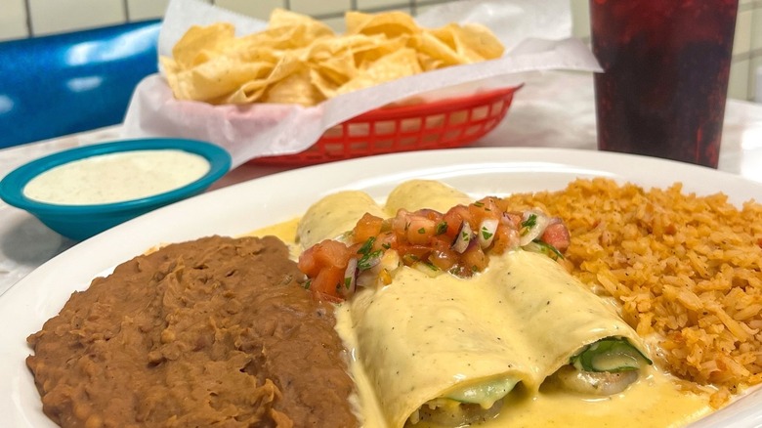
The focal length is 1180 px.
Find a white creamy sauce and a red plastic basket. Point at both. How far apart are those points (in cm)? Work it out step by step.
White creamy sauce: at (117, 177), depth ≈ 56.0 cm
Red plastic basket: at (407, 128), depth ≈ 59.3 cm
Gap across the image ≈ 14.0 cm
Depth gap = 59.3 − 56.0 = 3.3 cm
Distance = √(gap across the image² + depth gap²) = √(14.0² + 3.3²) = 14.4 cm
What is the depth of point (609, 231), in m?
0.487
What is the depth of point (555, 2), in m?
0.703
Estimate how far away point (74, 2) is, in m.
0.794
